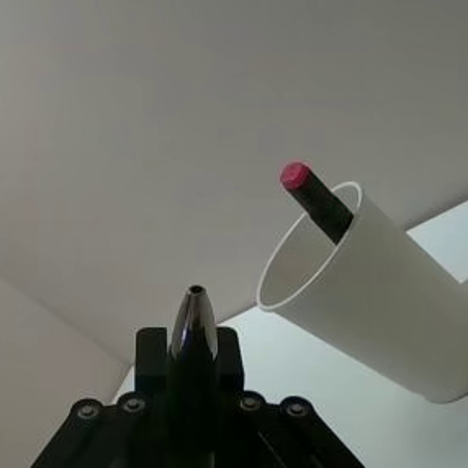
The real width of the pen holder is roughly 7 centimeters.
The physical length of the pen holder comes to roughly 13 centimeters.
